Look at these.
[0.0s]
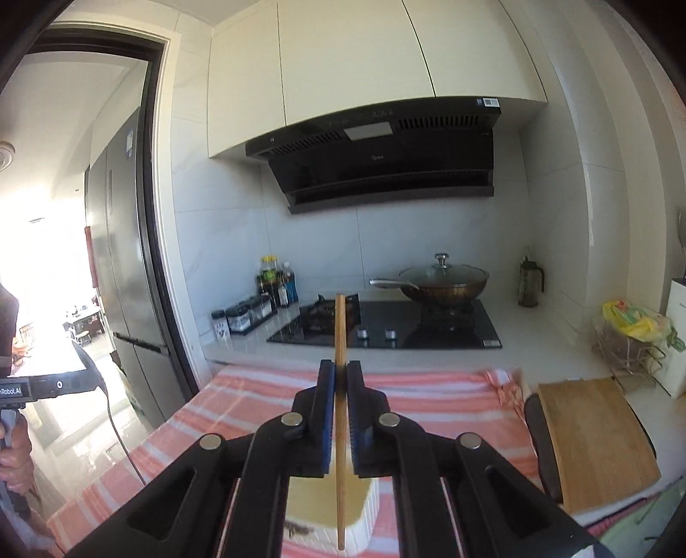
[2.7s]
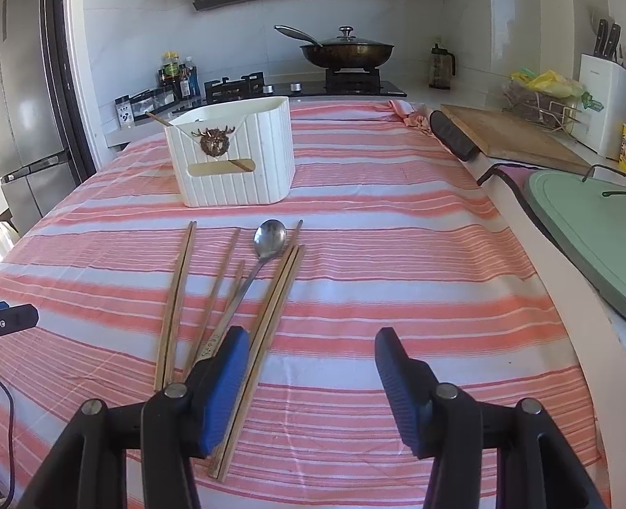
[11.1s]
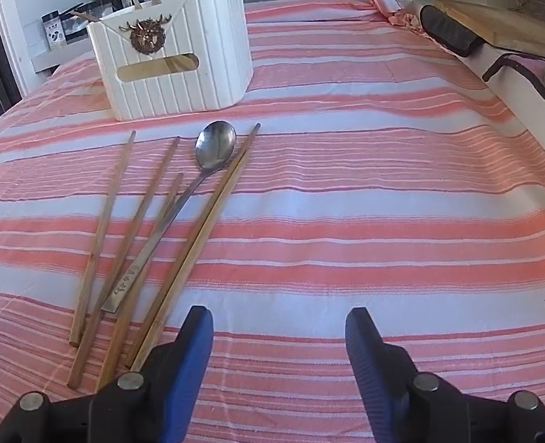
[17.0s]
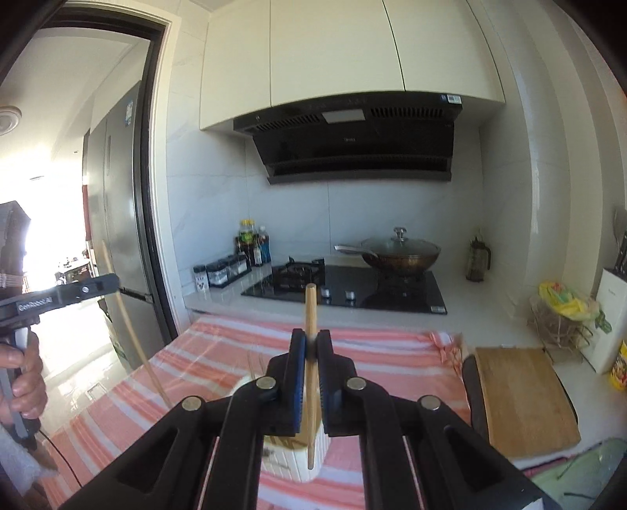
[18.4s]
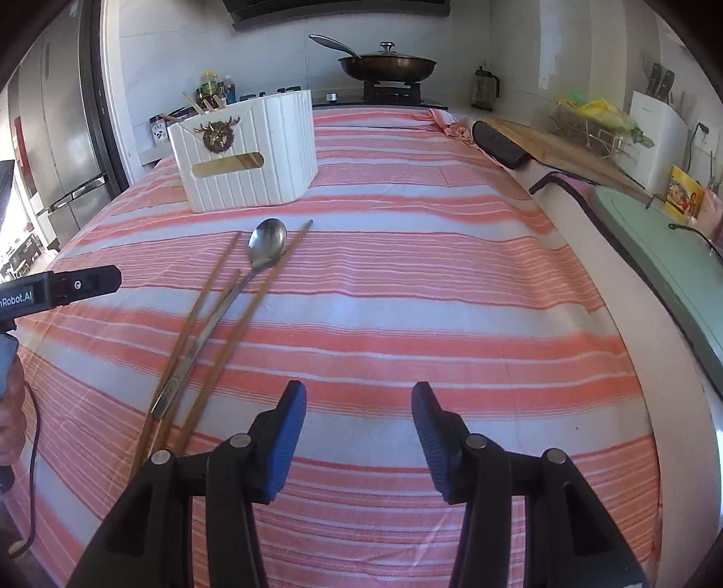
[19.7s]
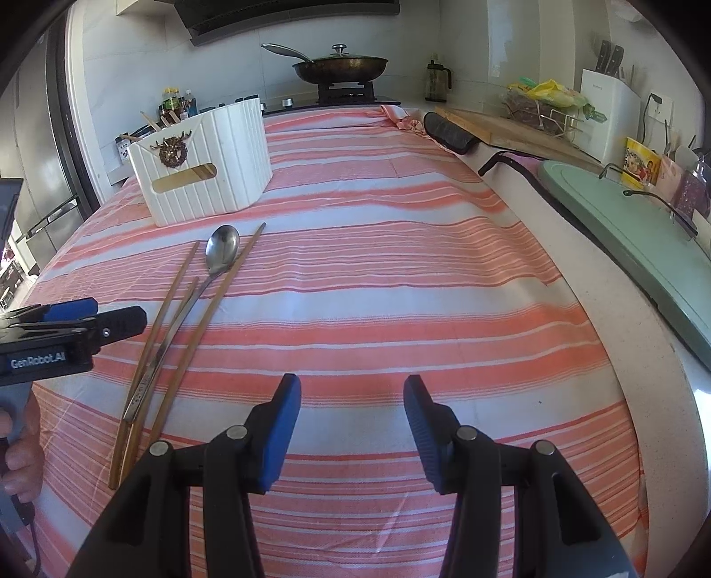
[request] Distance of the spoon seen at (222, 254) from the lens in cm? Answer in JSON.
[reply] {"value_cm": 20.5}
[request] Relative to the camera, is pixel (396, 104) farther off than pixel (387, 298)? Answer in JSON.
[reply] {"value": true}
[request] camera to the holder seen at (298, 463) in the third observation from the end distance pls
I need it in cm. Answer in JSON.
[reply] {"value_cm": 25.4}
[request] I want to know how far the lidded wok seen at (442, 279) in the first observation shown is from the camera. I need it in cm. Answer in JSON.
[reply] {"value_cm": 74.0}
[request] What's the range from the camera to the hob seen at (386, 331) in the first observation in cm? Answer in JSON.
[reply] {"value_cm": 77.5}
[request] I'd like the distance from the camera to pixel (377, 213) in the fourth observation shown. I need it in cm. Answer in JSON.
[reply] {"value_cm": 110.8}
